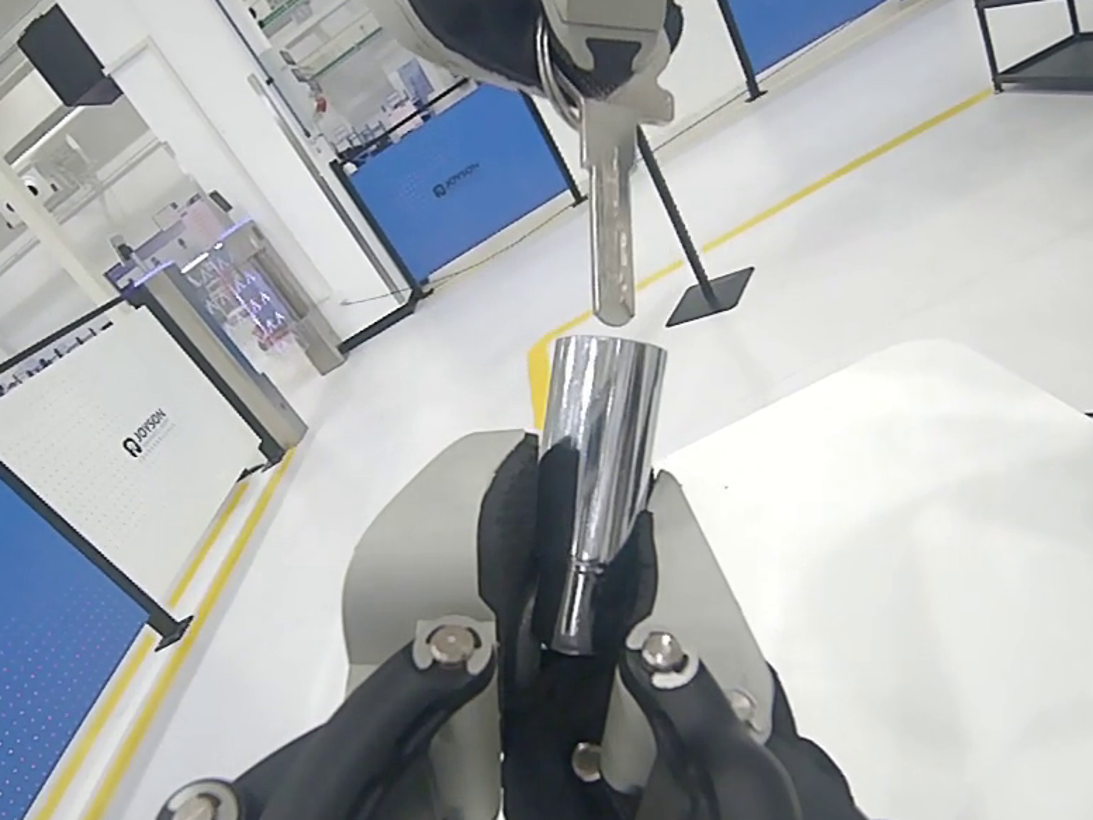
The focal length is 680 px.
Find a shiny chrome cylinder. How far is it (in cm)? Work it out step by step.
Position in the image: (606, 380)
Endpoints: (575, 654), (610, 338)
Size in pixels = sqrt((610 - 575)^2 + (654 - 338)^2) = 318 px
True size ≈ 5.1 cm
Distance from the camera = focal length * true size / size in pixels = 680 * 5.1 / 318 = 10.9 cm
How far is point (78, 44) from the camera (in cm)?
408.1
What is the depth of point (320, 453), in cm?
365.6
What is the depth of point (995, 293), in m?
1.636
